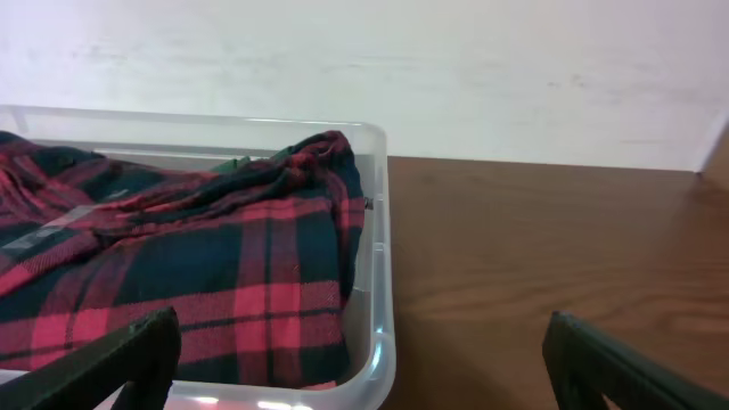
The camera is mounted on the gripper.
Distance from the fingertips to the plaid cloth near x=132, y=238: 160 millimeters.
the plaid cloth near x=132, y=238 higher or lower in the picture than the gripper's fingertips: Higher.
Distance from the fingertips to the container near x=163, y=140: 337 millimeters.
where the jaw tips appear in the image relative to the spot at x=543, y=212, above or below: Below.
